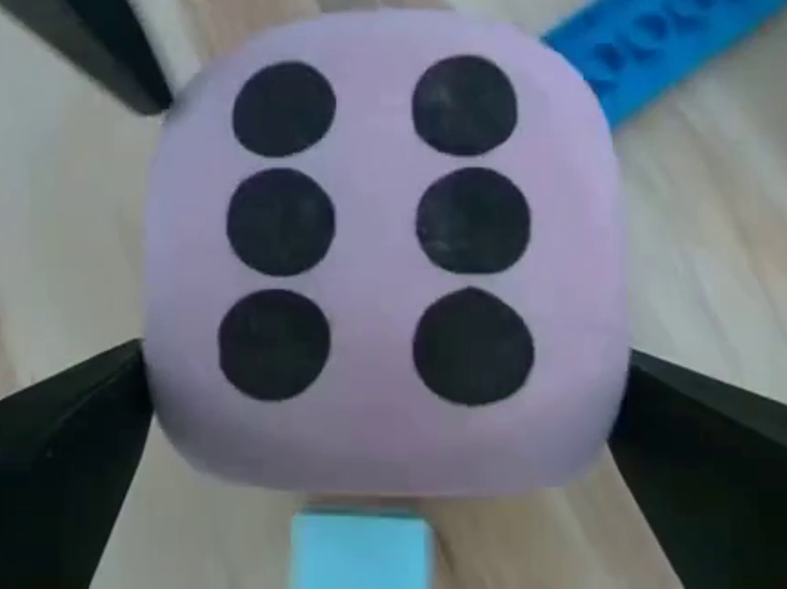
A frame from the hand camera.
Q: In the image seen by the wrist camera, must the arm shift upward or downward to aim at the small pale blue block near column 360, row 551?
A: The answer is down.
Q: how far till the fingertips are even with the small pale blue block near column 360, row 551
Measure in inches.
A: About 0.4 in, forward only.
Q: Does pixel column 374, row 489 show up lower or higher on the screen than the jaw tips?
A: Pixel column 374, row 489 is lower in the picture.
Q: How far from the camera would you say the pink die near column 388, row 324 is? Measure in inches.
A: I'd estimate 3.4 in.
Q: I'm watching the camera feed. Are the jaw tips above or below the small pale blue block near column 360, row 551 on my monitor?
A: In the picture, the jaw tips are above the small pale blue block near column 360, row 551.
